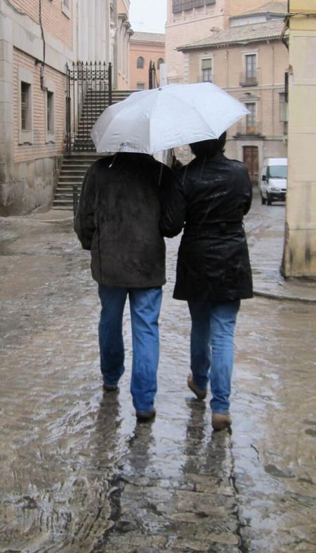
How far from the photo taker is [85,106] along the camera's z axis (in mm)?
26094

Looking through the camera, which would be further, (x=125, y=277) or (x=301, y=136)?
(x=301, y=136)

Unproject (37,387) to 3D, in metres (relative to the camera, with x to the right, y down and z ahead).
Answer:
(-0.79, 0.73, 5.17)

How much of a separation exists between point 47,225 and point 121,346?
1136 cm

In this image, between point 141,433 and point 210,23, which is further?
point 210,23

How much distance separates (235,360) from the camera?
591 cm

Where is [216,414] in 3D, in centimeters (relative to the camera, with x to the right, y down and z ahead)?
(32, 75, 429)

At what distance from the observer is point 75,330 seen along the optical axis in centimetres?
689

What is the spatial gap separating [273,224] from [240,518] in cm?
1685

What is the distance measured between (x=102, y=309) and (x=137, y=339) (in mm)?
356

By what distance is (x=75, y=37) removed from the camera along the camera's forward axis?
2464 centimetres

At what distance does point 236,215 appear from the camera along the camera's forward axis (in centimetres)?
422

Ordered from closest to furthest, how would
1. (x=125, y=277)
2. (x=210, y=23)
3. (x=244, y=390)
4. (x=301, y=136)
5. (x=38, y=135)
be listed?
(x=125, y=277)
(x=244, y=390)
(x=301, y=136)
(x=38, y=135)
(x=210, y=23)

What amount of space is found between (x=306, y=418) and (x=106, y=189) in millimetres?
1759

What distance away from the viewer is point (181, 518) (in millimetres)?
3289

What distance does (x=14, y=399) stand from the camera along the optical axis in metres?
4.91

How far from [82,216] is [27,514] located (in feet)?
5.68

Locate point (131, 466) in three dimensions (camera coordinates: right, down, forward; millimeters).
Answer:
(-129, 925, 3824)

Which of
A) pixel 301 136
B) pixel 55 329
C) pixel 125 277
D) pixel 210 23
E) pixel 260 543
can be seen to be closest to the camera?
pixel 260 543

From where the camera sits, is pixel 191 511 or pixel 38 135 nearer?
pixel 191 511

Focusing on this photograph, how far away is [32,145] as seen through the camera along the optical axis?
62.2 ft

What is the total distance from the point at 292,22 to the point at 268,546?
7317mm

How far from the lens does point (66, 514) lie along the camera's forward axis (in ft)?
10.9
